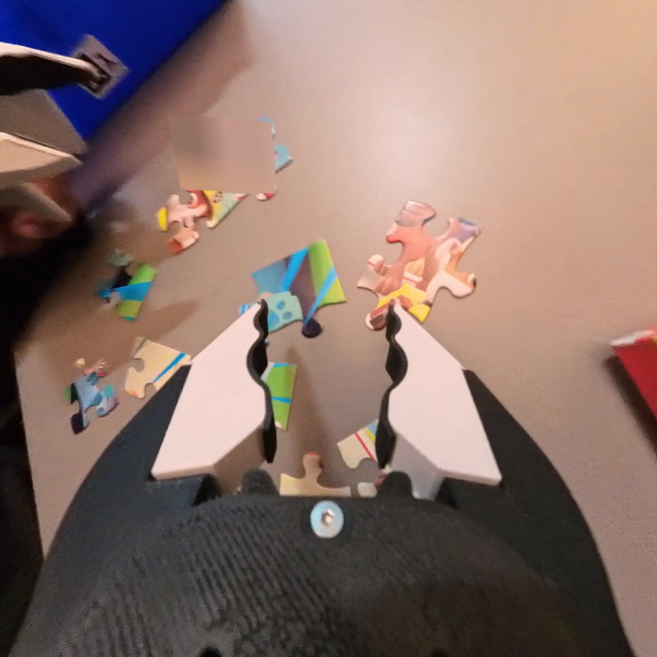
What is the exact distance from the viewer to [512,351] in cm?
13.9

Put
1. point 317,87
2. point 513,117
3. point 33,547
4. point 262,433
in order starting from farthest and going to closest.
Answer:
point 33,547 → point 317,87 → point 513,117 → point 262,433

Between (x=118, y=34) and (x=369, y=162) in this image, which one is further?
(x=118, y=34)

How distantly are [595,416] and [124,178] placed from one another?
1.222 feet

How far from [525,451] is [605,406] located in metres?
0.098

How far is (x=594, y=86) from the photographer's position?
0.138 m

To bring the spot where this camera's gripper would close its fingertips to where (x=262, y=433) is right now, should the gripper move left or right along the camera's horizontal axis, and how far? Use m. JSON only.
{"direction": "left", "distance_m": 0.017}

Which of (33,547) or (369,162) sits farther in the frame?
(33,547)

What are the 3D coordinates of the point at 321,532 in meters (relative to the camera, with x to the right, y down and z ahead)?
(-0.001, 0.038, 0.051)

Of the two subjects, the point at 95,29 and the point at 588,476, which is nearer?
the point at 588,476

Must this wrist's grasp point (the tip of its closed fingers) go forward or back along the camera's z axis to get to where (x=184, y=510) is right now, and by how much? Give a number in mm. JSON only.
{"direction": "back", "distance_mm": 98}

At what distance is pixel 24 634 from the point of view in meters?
0.041

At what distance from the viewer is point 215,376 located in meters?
0.086

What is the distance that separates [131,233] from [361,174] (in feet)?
0.661

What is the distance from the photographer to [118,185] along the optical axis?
0.250 m

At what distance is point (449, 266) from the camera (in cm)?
15.2

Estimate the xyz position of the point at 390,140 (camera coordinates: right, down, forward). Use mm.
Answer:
(38, -116, 170)

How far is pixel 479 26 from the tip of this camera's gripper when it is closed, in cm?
18.2

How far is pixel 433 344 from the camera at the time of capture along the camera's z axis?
10.1 cm

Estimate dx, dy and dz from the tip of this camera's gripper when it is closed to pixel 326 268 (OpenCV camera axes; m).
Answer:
(-0.001, -0.024, 0.023)

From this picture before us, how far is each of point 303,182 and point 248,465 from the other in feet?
0.587

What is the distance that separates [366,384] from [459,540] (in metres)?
0.114

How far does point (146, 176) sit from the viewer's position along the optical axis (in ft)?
0.782

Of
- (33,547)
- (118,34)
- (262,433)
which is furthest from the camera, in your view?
(33,547)

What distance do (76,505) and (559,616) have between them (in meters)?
0.085

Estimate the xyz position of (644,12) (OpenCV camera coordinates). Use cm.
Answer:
(15.3, -15.3, 13.3)

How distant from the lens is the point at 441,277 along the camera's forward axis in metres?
0.153
